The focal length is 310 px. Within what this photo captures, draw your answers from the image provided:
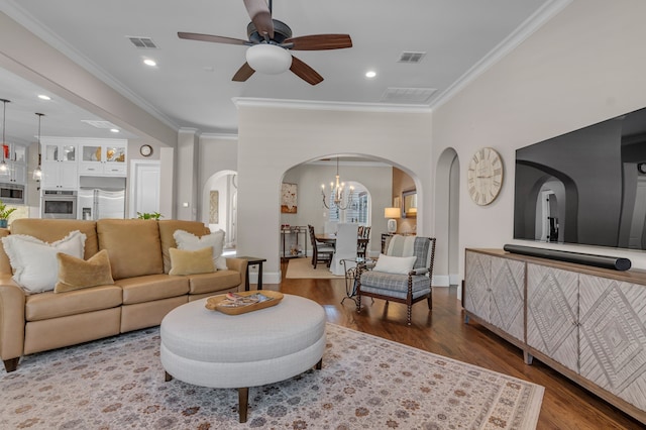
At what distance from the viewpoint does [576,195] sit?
8.21ft

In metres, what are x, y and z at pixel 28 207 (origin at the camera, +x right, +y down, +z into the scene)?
(-6.98, -0.18, 7.36)

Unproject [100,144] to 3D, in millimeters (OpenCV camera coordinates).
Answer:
(-5331, -1680, 7434)

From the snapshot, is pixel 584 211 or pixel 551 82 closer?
pixel 584 211

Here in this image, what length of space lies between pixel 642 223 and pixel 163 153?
7.58 metres

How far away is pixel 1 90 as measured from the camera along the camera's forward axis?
15.6 ft

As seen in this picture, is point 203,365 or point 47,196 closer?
point 203,365

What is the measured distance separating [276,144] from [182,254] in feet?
8.66

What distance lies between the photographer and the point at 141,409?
6.15 ft

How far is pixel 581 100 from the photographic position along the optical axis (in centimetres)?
260

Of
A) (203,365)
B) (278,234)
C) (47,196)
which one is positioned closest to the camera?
(203,365)

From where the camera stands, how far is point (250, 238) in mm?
5406

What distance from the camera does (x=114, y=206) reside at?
7.30 meters

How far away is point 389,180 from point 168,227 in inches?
279

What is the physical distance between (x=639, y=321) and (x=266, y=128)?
507 cm

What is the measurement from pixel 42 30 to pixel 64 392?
3630 millimetres

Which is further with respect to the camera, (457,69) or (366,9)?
(457,69)

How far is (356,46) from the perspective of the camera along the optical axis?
3641mm

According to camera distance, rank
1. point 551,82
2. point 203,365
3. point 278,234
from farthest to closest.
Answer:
point 278,234 > point 551,82 > point 203,365

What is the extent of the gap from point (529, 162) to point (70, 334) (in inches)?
177

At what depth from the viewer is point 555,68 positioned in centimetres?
289

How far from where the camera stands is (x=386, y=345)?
2855 mm

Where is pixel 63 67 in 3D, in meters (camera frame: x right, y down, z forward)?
(-3.10, -1.77, 3.71)
